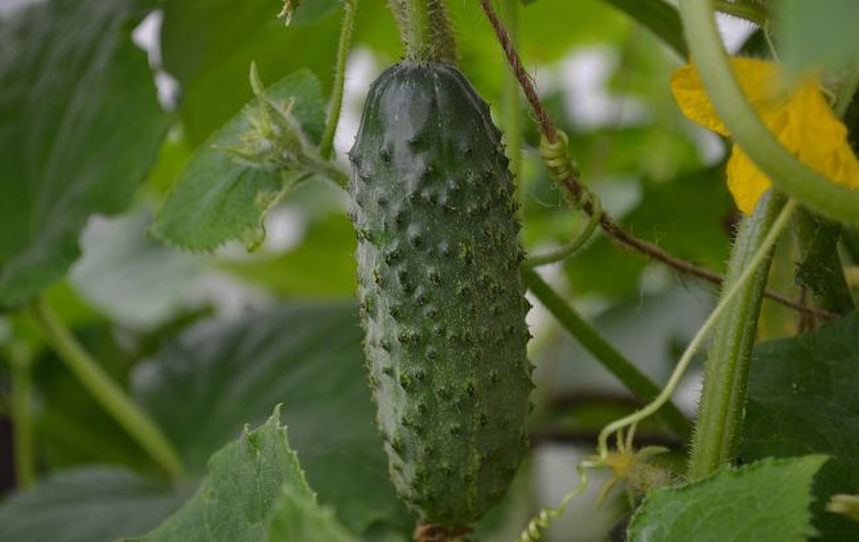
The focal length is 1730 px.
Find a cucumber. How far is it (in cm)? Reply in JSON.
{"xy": [440, 292], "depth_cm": 40.6}
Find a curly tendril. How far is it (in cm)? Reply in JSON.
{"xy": [578, 202], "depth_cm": 43.4}
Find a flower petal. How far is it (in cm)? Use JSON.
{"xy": [749, 83], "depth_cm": 38.1}
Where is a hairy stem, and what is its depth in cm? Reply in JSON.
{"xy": [734, 345], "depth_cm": 40.9}
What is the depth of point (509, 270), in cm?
41.0
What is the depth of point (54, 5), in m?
0.653
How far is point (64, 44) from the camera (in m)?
0.635
